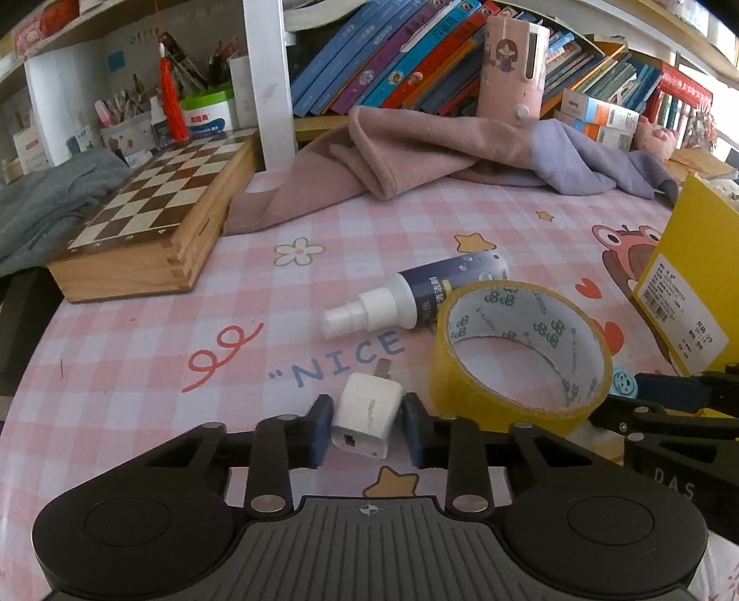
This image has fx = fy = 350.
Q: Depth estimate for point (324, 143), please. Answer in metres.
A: 0.355 m
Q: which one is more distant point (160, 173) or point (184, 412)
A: Point (160, 173)
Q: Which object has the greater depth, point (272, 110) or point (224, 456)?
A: Point (272, 110)
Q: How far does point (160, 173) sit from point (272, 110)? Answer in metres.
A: 0.145 m
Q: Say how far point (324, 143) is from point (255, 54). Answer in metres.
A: 0.139 m
